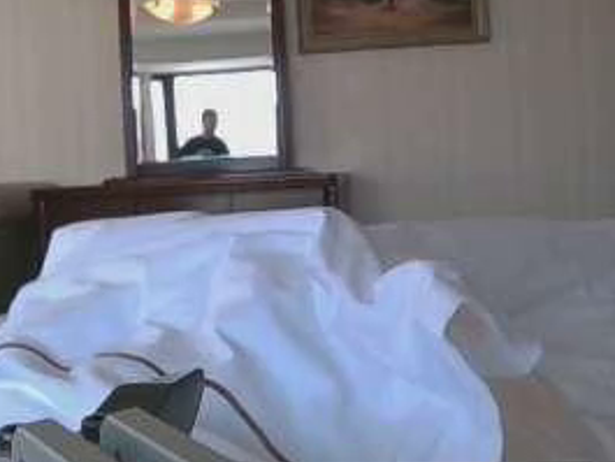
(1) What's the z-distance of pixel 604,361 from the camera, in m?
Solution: That's 0.94 m.
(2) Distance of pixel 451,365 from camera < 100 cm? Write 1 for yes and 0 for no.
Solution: 1
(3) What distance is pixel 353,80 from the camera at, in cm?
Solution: Depth: 378 cm.
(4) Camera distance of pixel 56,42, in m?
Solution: About 3.92 m.
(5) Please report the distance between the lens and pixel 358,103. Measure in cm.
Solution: 378 cm.
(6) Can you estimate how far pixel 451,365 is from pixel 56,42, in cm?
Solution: The distance is about 371 cm.
